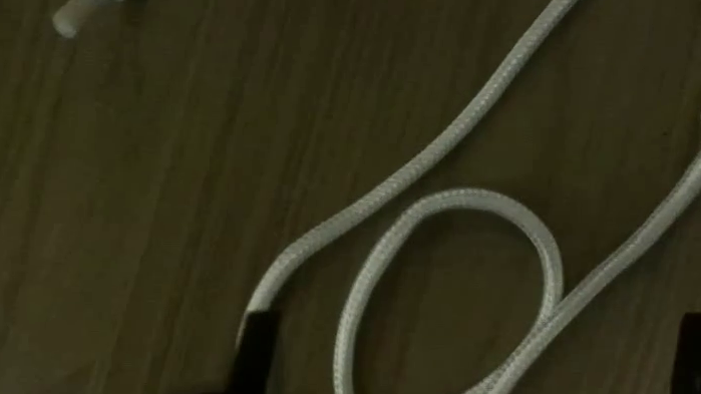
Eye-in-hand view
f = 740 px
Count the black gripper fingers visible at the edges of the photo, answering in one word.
Two
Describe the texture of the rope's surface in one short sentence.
The rope has a braided, woven texture.
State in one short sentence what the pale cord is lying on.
The cord is lying on a brown wood-grain surface.
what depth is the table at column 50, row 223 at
23.0 centimetres from the camera.
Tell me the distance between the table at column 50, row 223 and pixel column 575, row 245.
About 16.7 centimetres apart.
